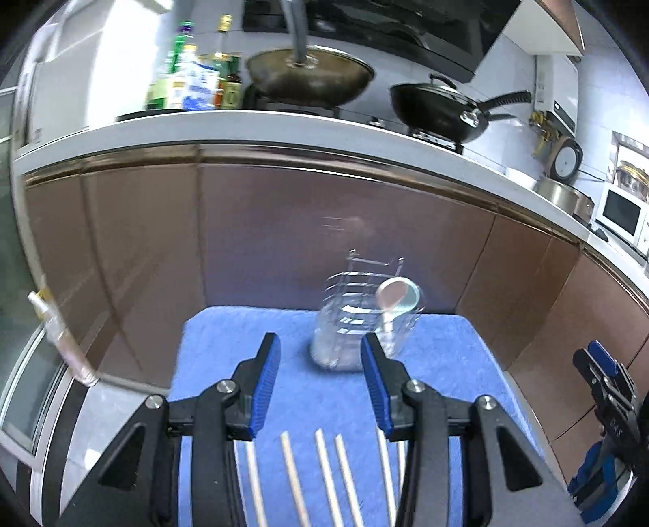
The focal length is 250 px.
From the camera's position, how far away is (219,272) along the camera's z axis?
41.1 cm

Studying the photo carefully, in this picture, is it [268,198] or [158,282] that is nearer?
[268,198]

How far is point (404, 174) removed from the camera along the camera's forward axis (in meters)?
0.354

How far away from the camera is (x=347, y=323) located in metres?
0.328

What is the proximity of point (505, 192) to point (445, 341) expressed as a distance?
32.5 centimetres

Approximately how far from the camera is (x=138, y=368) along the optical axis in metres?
0.533

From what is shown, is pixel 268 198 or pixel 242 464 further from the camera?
pixel 268 198

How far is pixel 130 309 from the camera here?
1.397 ft

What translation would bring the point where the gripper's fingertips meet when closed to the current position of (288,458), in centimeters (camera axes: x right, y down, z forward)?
(-3.9, 18.4, 10.2)

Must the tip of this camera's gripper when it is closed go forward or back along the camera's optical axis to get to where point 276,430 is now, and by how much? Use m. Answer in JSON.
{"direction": "forward", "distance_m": 0.135}

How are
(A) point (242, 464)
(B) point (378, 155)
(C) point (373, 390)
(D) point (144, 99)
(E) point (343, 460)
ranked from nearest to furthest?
1. (C) point (373, 390)
2. (A) point (242, 464)
3. (E) point (343, 460)
4. (B) point (378, 155)
5. (D) point (144, 99)

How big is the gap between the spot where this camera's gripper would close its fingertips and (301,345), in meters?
0.281

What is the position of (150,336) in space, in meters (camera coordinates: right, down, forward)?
(-0.402, 0.150, 0.473)

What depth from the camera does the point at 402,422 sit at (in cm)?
6.4

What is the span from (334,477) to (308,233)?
350 millimetres

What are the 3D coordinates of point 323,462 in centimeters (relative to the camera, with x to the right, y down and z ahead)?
(0.2, 22.5, 23.3)

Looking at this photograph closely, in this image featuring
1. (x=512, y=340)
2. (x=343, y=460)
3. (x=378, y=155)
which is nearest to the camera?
(x=343, y=460)

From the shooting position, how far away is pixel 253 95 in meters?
0.630

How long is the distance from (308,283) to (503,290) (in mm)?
524

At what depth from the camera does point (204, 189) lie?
0.331 metres

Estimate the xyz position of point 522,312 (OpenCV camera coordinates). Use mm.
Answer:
(665, 132, 619)

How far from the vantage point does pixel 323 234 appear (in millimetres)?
398

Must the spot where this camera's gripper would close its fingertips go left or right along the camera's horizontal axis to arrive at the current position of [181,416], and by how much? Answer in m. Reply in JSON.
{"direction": "left", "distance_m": 0.046}

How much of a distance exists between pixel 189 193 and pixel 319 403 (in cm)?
36.1

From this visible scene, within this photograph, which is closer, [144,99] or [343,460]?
[343,460]

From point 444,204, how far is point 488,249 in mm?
179

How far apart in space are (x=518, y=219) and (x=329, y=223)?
437mm
